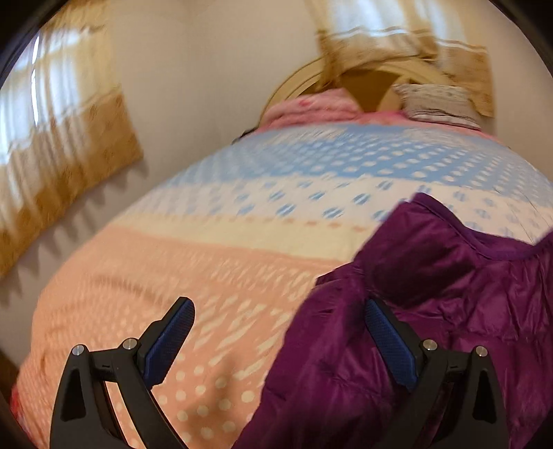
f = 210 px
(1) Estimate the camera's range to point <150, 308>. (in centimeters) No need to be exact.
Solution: 20
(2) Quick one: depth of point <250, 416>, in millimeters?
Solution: 102
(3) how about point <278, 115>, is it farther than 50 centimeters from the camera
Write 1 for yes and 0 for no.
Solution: 1
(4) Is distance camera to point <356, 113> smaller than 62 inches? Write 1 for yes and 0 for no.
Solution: 1
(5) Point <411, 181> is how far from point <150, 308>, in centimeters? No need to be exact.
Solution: 43
